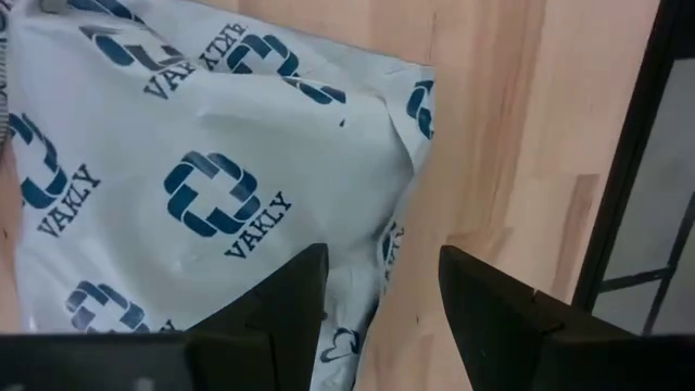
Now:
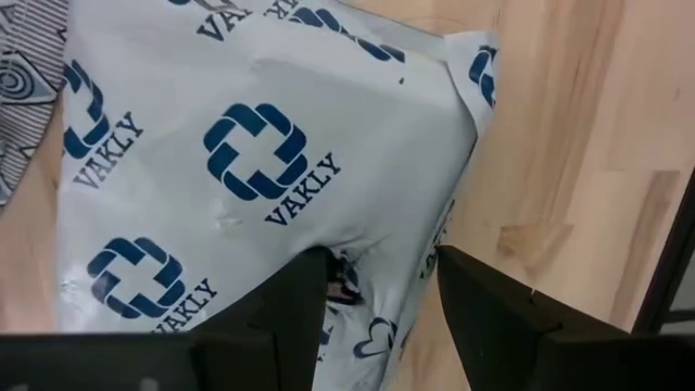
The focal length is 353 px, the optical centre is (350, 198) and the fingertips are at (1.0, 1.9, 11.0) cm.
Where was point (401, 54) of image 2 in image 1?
[342, 95]
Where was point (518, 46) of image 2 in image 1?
[451, 69]
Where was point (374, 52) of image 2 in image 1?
[315, 97]
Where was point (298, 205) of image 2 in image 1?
[255, 238]
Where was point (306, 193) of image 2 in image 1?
[262, 227]
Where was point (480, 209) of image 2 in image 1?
[427, 222]
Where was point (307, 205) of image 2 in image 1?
[264, 238]
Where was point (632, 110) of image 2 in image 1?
[555, 124]
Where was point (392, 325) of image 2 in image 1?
[355, 334]
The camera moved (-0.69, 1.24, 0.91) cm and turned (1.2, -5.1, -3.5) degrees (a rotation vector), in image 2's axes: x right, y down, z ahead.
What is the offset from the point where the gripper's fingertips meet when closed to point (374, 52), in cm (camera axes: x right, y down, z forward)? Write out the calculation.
Same point in image 1: (315, 97)
Lens distortion: small
Without the rotation = (315, 97) rotated by (-1.2, 5.1, 3.5) degrees = (353, 104)
Disparity in y = 104 - 52 = 52 px
Pixels from centre = 104 - 198 = -94 px
Depth = (focal length * move down - pixels from centre * move ahead) / disparity = (353 * 1.24 - (-94) * 0.91) / 52 = (437.72 - (-85.54)) / 52 = 523.26 / 52 = 10.1 cm
Right of the camera = (x - centre x) * depth / focal length = (374 - 350) * 10.1 / 353 = 0.7 cm
Down from the camera = (y - centre y) * depth / focal length = (52 - 198) * 10.1 / 353 = -4.2 cm
From the fingertips = (right, down, depth) - fingertips = (0.7, -4.2, 10.1) - (1.0, 1.9, 11.0) = (-0.3, -6.1, -0.9) cm
Between the fingers? no
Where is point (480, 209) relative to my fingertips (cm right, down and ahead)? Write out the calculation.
Same point in image 1: (427, 222)
Lens distortion: small
Without the rotation = (427, 222) rotated by (-1.2, 5.1, 3.5) degrees = (459, 236)
Disparity in y = 236 - 209 = 27 px
Pixels from centre = 236 - 198 = 38 px
Depth = (focal length * move down - pixels from centre * move ahead) / disparity = (353 * 1.24 - 38 * 0.91) / 27 = (437.72 - 34.58) / 27 = 403.14 / 27 = 14.9 cm
Right of the camera = (x - centre x) * depth / focal length = (480 - 350) * 14.9 / 353 = 5.5 cm
Down from the camera = (y - centre y) * depth / focal length = (209 - 198) * 14.9 / 353 = 0.5 cm
From the fingertips = (right, down, depth) - fingertips = (5.5, 0.5, 14.9) - (1.0, 1.9, 11.0) = (4.5, -1.4, 3.9) cm
Between the fingers? no
